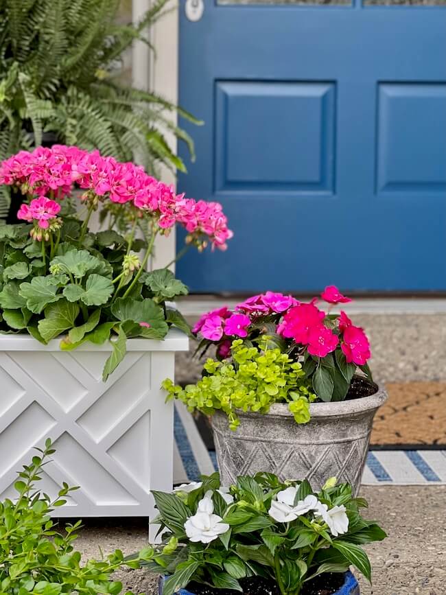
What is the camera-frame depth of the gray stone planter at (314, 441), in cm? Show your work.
Edges: (211, 426), (386, 396)
Actual size across the view ≈ 33.9 cm
Apparent size = √((386 - 211)² + (426 - 396)²) = 178 px
Focal length ≈ 1680 px
Depth = focal length × actual size / apparent size = 1680 × 33.9 / 178 = 320.0 cm
